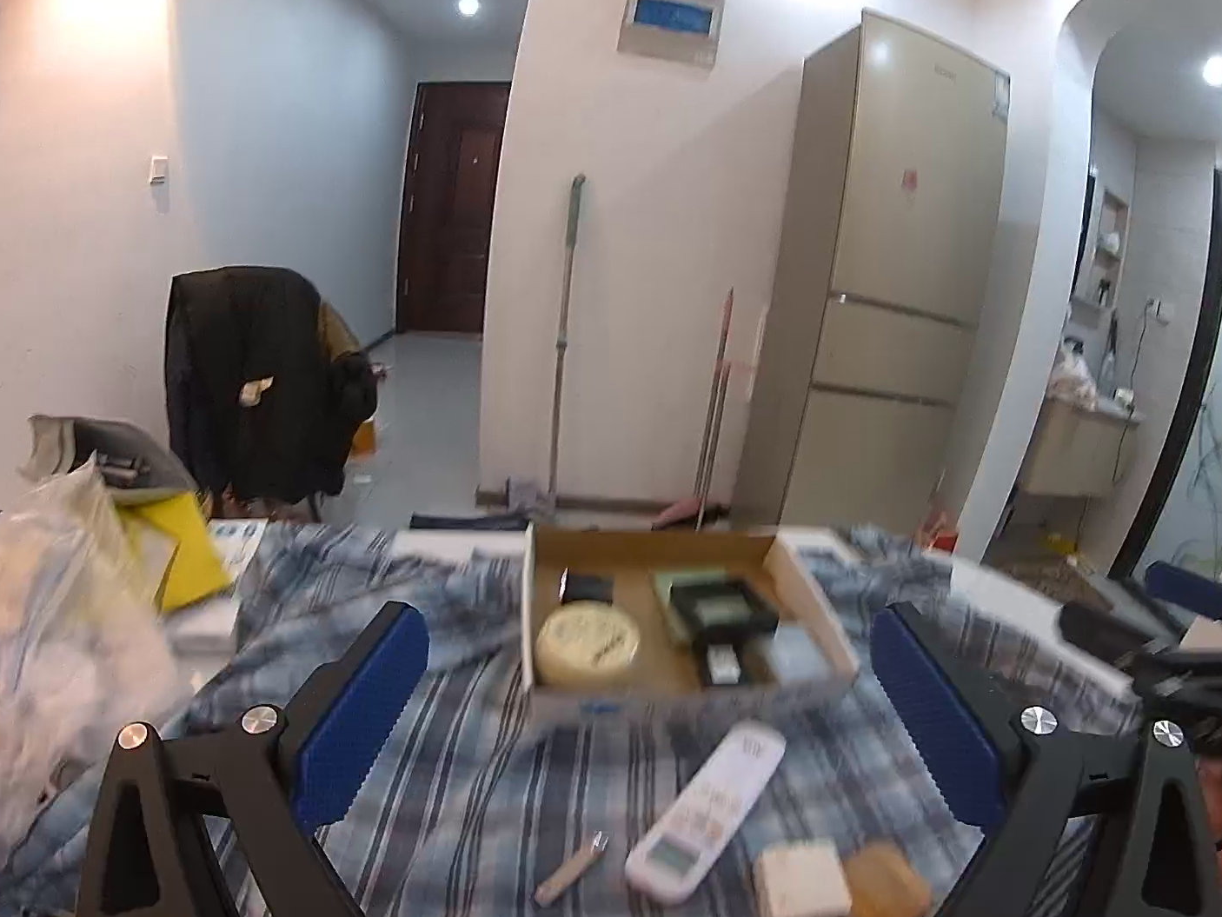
Operator: How wide do my fingers need to spread to hold the round yellow tin, in cm? Digits only.
Robot: 6.8
Operator: The white square block at (800, 886) from the black coat at (252, 377), distance, in cm? Digits only.
Robot: 150.6
Operator: Which one is more distant from the lens: the round yellow tin or the black framed case?
Robot: black framed case
Operator: Find the real distance, not the image one, between the black framed case at (720, 608) and the round yellow tin at (587, 640). Answer in cm. Digits only.
Robot: 11.9
